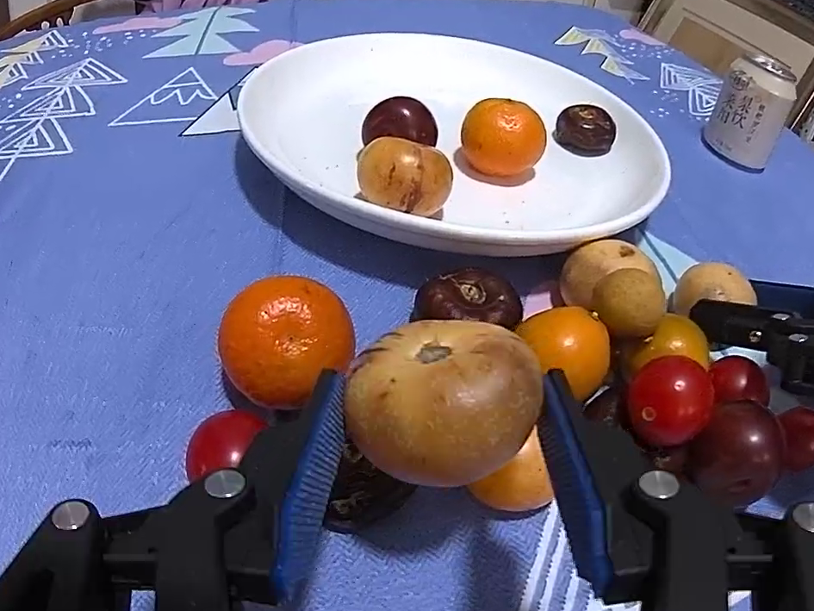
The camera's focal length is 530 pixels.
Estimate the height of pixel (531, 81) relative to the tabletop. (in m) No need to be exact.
Its height is 0.02 meters.
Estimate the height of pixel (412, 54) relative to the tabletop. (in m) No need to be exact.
It's 0.02 meters up.
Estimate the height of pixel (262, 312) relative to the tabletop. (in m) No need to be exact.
It's 0.04 meters up.
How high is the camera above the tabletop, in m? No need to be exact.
It's 0.16 meters up.
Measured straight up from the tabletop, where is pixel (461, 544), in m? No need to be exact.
Its height is 0.00 meters.
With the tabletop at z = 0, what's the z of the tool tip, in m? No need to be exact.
The drop is 0.05 meters.
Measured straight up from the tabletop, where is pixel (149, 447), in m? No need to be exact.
It's 0.00 meters up.
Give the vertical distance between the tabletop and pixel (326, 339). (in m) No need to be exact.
Its height is 0.03 meters.
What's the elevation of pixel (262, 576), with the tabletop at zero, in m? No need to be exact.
Its height is 0.09 meters.
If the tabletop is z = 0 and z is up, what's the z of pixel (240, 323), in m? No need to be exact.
It's 0.04 meters up.
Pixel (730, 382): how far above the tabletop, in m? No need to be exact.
It's 0.02 meters up.
